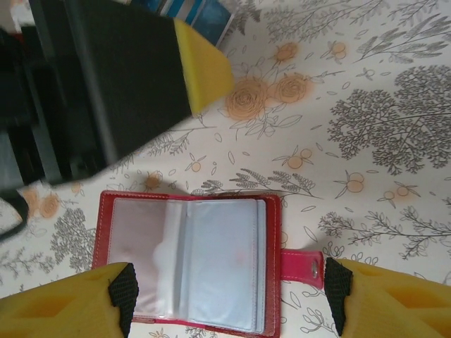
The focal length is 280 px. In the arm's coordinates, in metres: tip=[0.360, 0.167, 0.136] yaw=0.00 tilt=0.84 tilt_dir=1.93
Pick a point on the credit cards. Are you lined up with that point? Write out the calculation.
Credit cards: at (204, 13)
Where the gripper would land if it went straight down: (292, 267)
Error right in the image ≈ -0.053 m
Error up in the image ≈ 0.227 m
Image right, in the arm's axes = (cos(yaw), sin(yaw)) = (cos(0.00), sin(0.00)) = (1.000, 0.000)
Image up, in the arm's axes = (-sin(yaw), cos(yaw)) = (0.000, 1.000)
Move = error right · image right + error up · image up = -0.053 · (1.000, 0.000) + 0.227 · (0.000, 1.000) = (-0.053, 0.227) m
Goal = tip + move = (0.360, 0.167) + (-0.053, 0.227) = (0.307, 0.394) m
Length of the move = √((-0.053)² + 0.227²) = 0.233 m
Lined up (within 0.02 m)? 0.233 ≥ 0.02, so no
